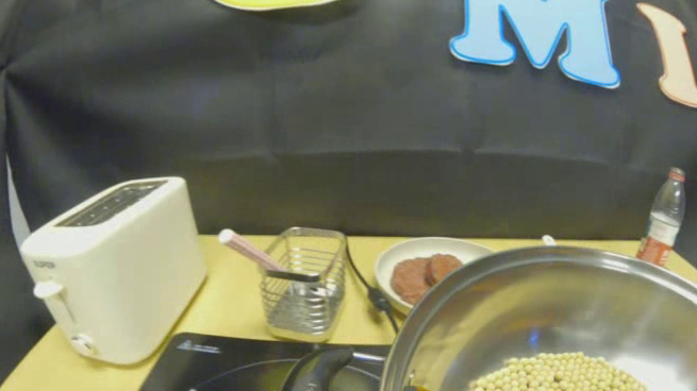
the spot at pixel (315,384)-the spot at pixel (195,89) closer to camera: the spot at pixel (315,384)
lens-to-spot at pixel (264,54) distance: 47.2 centimetres
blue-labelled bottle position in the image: blue-labelled bottle not found
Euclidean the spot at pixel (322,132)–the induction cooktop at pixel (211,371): 40.1 centimetres
